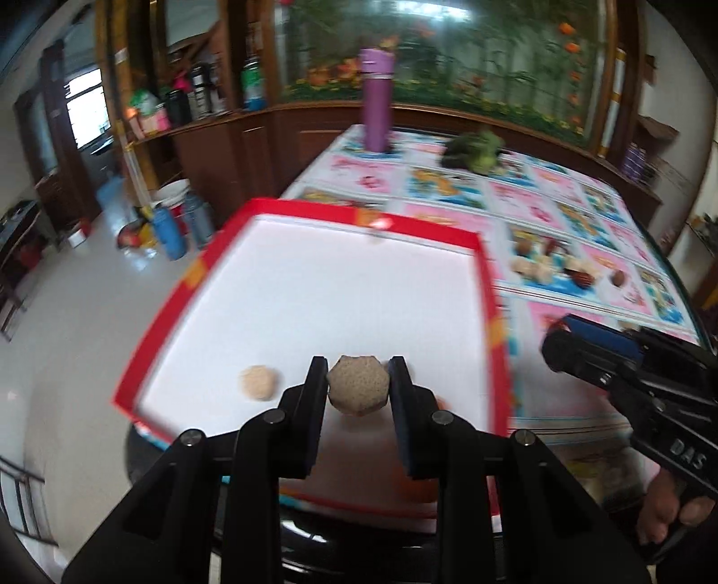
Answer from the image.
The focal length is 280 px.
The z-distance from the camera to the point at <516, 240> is 31.6 centimeters.
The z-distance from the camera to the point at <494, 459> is 6.3 centimeters.
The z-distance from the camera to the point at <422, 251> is 28.7 centimeters.
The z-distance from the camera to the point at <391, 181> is 41.6 centimeters.
